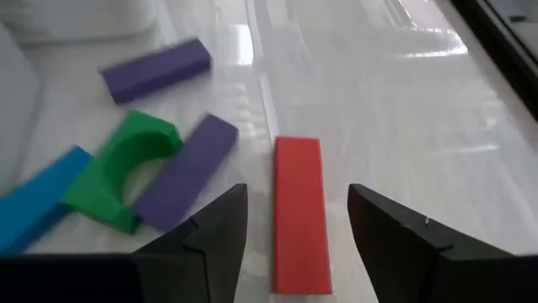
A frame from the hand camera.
The arm must reach the green arch-shaped block at 145,140, starting from the long red bar-shaped block at 301,249; which direction across the image is that, left or right?
Answer: left
If the long red bar-shaped block at 301,249 were spun around to face directly toward the blue block at 32,210, which side of the picture would it be facing, left or right?
Answer: left
Is the purple block at 163,204 more or less of a hazard to an arm working on the left side of the view than to one on the right?
Answer: more
Horizontally in the camera view, the space between the blue block at 32,210 and the purple block at 163,204 lies on which side of the blue block at 32,210, left or right?
Answer: right
